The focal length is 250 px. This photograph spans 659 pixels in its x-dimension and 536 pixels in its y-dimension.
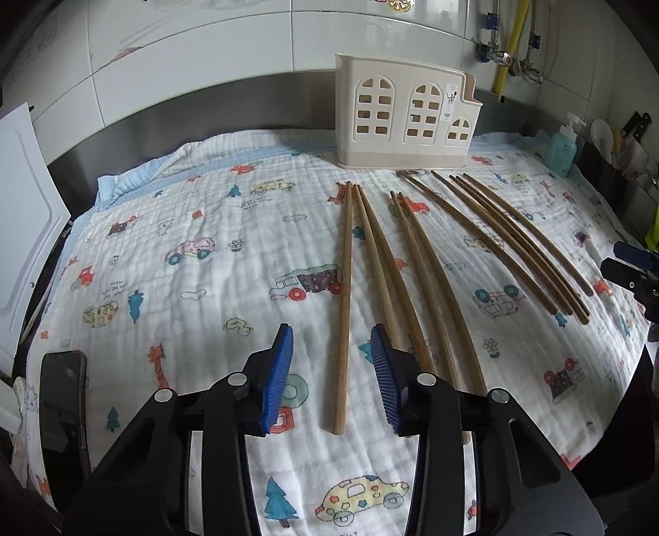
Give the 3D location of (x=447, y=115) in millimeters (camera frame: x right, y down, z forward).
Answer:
(140, -184, 248)

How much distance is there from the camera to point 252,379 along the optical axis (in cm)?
7.7

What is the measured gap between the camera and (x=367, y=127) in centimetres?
26.0

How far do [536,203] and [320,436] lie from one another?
39.2 cm

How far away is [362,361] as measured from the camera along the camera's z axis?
0.147m

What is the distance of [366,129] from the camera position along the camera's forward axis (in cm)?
26.1

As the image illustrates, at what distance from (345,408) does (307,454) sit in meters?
0.035

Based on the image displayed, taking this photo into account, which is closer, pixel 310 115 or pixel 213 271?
pixel 213 271

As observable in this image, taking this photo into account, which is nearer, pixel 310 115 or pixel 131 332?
pixel 131 332

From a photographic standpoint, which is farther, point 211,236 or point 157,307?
point 211,236

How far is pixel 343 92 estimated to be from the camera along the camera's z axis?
0.753 feet

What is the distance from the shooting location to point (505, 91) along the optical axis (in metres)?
0.387

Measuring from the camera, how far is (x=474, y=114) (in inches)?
9.93

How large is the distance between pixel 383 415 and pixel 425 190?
0.764 ft

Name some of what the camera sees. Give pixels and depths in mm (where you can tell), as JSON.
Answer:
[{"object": "cartoon-print cloth", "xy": [205, 256], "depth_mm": 200}, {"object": "black phone", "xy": [64, 396]}, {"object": "white board", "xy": [24, 230]}, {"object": "cream utensil holder", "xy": [406, 115], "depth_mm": 246}]

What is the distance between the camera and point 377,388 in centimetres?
13.5

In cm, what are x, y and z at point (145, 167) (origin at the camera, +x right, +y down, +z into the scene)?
(-28.6, -15.1, 28.9)

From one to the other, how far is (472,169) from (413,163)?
0.367 feet
